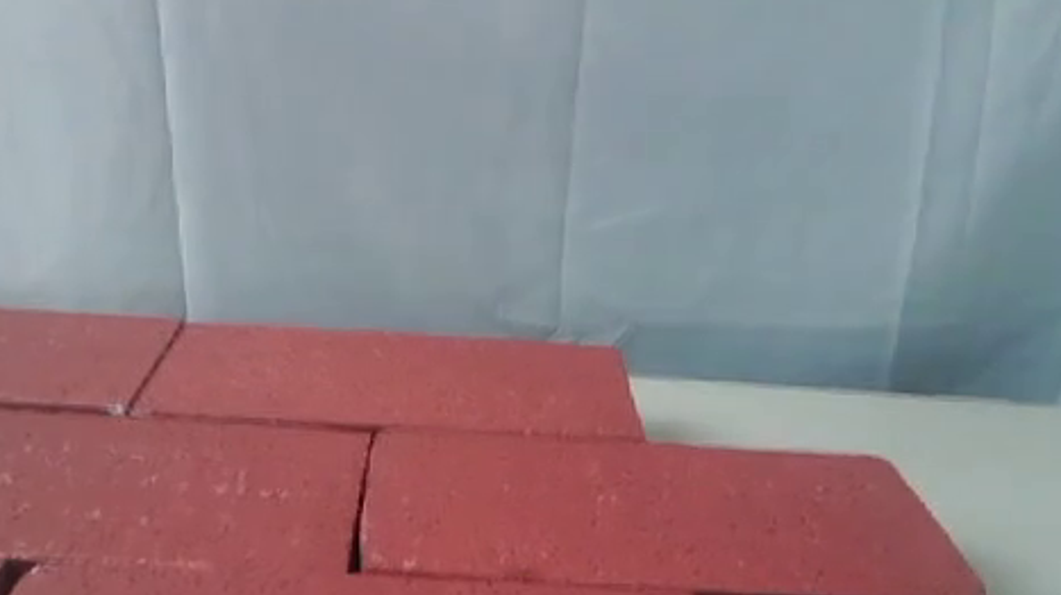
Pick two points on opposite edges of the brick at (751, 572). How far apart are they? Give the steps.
Real size ≈ 23.3 cm
Edge pixels: (362, 548), (981, 587)
Apparent size = √((981 - 362)² + (587 - 548)²) = 620 px
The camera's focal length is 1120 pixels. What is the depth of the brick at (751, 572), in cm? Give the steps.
Depth = focal length × real size / apparent size = 1120 × 23.3 / 620 = 42.1 cm
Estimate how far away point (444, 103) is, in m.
0.68
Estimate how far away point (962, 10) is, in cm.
64.8
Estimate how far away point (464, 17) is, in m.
0.66
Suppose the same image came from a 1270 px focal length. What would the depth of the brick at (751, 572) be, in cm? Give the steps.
Depth = focal length × real size / apparent size = 1270 × 23.3 / 620 = 47.7 cm
